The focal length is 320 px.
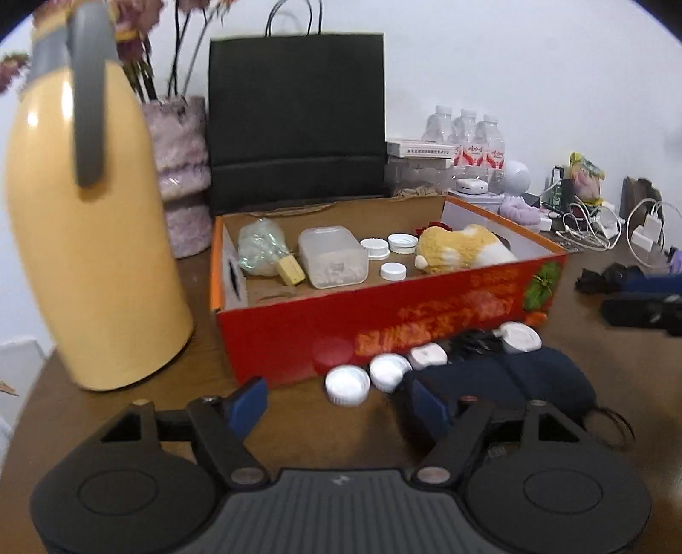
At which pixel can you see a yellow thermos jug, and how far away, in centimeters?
(93,230), 15.2 centimeters

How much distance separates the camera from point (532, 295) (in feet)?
0.879

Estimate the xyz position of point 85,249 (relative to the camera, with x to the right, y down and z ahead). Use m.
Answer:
(-0.166, -0.038, 0.152)

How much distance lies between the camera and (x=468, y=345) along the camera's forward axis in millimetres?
232

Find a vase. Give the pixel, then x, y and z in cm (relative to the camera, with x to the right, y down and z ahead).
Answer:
[183, 170], at (-21.6, -18.7, 36.2)

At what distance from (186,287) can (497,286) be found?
33.6 centimetres

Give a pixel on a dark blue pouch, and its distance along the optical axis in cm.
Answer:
(511, 379), 18.2 cm

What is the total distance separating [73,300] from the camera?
0.521 feet

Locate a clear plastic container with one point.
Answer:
(332,255)

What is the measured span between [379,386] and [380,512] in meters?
0.168

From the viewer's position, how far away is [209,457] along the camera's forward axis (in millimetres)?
66

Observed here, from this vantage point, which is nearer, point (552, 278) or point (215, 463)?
point (215, 463)

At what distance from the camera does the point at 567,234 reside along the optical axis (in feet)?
1.778

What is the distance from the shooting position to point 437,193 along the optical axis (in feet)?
1.589

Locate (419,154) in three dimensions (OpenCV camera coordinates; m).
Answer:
(0.109, -0.220, 0.406)

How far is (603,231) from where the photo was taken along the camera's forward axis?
56.3 centimetres

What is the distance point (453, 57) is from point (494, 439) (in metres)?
0.677

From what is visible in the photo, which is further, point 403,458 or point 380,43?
point 380,43

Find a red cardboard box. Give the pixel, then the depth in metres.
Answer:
(384,315), 0.215 metres

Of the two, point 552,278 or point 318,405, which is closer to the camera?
point 318,405

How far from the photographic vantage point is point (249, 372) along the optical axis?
206mm

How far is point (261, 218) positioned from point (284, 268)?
8.6cm

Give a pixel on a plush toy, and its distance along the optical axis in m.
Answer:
[464,251], 0.325 m
